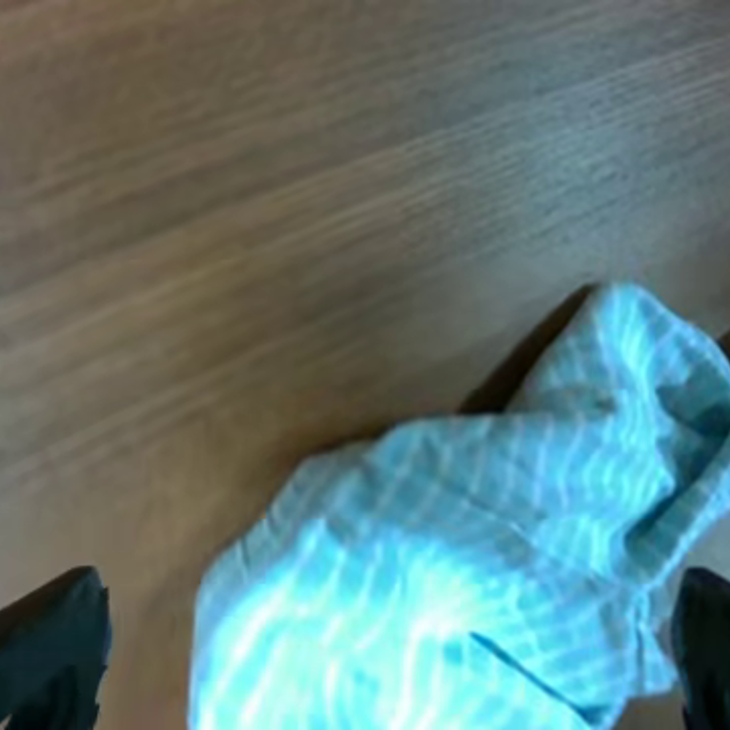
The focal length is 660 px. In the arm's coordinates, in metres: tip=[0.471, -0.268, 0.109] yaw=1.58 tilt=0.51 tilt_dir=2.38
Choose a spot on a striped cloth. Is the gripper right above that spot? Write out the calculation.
Striped cloth: at (432, 597)
Where the gripper would land: (258, 439)
Error right in the picture: about 0.050 m
Error up in the picture: about -0.049 m
Picture right, in the arm's axes = (cos(yaw), sin(yaw)) = (cos(1.58), sin(1.58)) = (-0.009, 1.000)
Picture up, in the arm's axes = (-sin(yaw), cos(yaw)) = (-1.000, -0.009)
Move = error right * picture right + error up * picture up = 0.050 * (-0.009, 1.000) + (-0.049) * (-1.000, -0.009) = (0.049, 0.050) m
Target = tip + move = (0.471, -0.268) + (0.049, 0.050) = (0.520, -0.218) m
Distance to move = sqrt(0.049^2 + 0.050^2) = 0.070 m
Lined up (within 0.02 m)? 0.070 >= 0.02, so no
